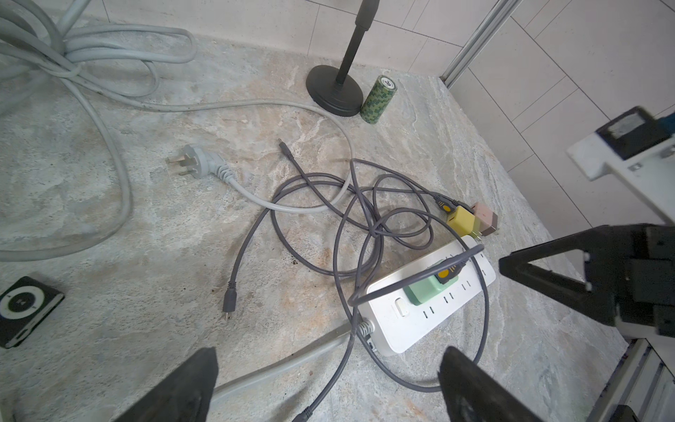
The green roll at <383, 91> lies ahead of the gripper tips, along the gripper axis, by 15 in.
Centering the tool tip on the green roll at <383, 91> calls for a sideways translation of 4 in right.
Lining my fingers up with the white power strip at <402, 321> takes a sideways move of 3 in right.
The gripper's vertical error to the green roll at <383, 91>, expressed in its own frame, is 4 in up.
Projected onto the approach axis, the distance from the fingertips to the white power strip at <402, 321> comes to 5 in.
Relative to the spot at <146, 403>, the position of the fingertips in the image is higher.
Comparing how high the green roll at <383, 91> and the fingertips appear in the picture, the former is higher.
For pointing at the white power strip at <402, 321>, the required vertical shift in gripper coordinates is down.
